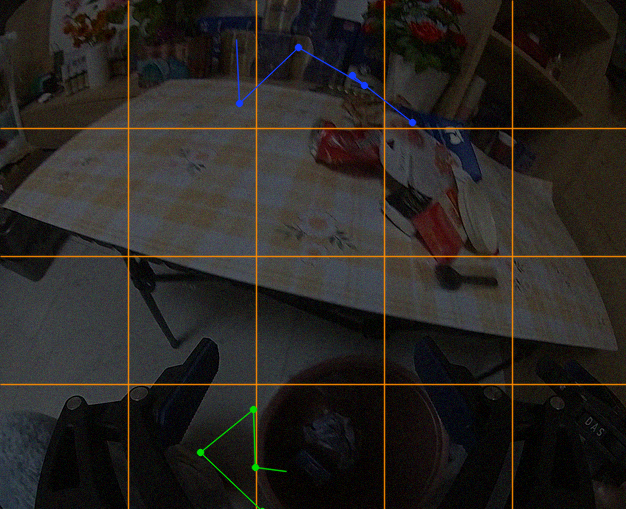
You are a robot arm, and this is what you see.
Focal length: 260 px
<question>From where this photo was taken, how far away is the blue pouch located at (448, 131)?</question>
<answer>36.8 cm.</answer>
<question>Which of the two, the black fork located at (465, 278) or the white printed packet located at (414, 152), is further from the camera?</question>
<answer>The white printed packet.</answer>
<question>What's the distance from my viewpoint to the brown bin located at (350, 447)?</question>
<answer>40.4 cm.</answer>
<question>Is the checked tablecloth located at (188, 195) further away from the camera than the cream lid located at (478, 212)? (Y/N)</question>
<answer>N.</answer>
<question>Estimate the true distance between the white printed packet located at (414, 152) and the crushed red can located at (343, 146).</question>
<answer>9.7 cm.</answer>
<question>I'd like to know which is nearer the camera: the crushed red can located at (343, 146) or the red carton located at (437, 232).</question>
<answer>The red carton.</answer>
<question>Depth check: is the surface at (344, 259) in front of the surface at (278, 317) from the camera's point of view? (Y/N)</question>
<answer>Y.</answer>
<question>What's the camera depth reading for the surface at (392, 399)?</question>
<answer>35.8 cm.</answer>
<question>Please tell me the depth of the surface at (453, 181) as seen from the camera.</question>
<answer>31.6 cm.</answer>
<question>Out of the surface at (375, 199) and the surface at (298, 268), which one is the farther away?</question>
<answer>The surface at (375, 199).</answer>
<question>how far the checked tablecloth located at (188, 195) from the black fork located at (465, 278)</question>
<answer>29.5 cm.</answer>
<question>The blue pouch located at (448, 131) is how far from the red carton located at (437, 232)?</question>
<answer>25.4 cm.</answer>
